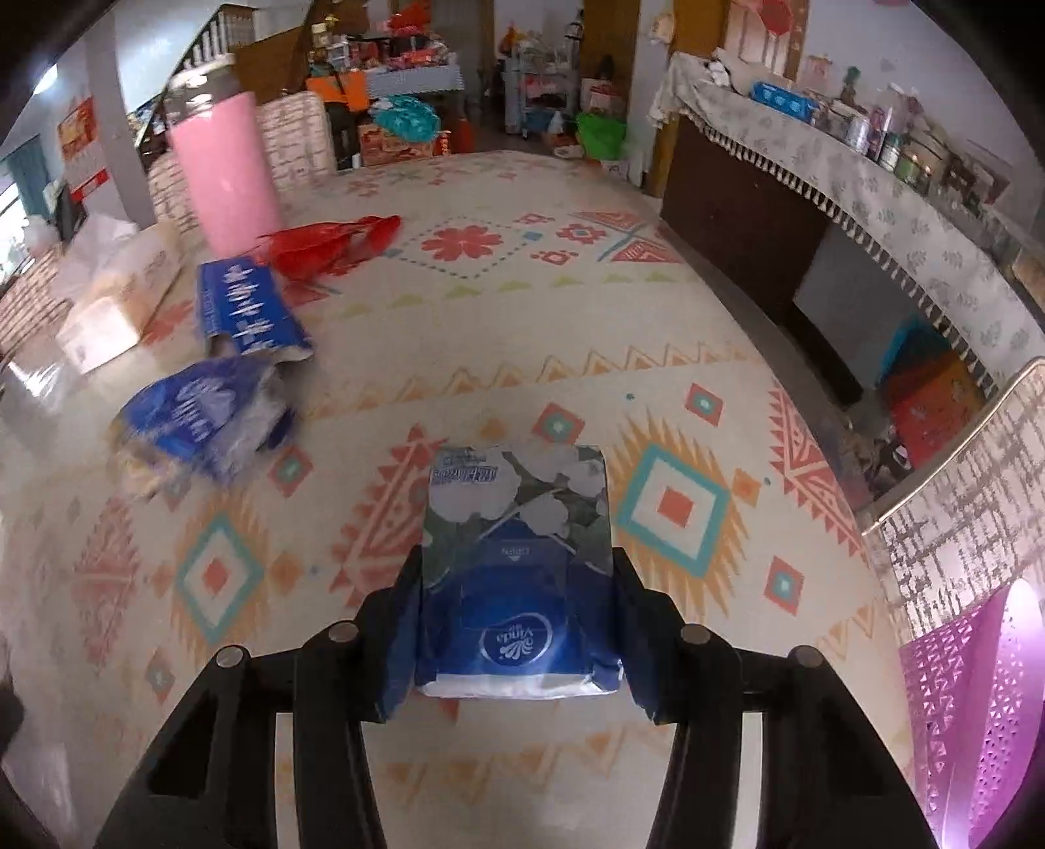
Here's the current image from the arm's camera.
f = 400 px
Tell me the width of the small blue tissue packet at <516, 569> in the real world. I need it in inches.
I'd estimate 2.0 inches.
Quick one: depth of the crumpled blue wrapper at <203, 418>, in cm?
Approximately 12.8 centimeters.
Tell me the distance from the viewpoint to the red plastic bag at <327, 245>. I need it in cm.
The camera is 22.4 centimeters from the red plastic bag at <327, 245>.
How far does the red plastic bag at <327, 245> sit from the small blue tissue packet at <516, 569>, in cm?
It's about 24.6 centimeters.
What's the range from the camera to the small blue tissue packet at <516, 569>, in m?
Approximately 0.099 meters.
